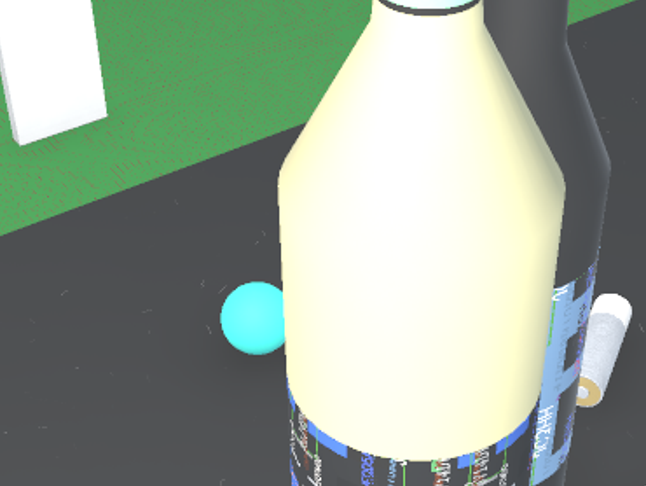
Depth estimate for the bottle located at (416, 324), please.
Around 359 mm.
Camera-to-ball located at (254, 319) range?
I'd say 640 mm.
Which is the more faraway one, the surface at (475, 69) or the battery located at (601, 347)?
I'd go with the battery located at (601, 347).
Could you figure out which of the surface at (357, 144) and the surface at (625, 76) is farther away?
The surface at (625, 76) is more distant.
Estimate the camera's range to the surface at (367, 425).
It's 389 mm away.
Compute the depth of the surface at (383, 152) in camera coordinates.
Looks like 344 mm.
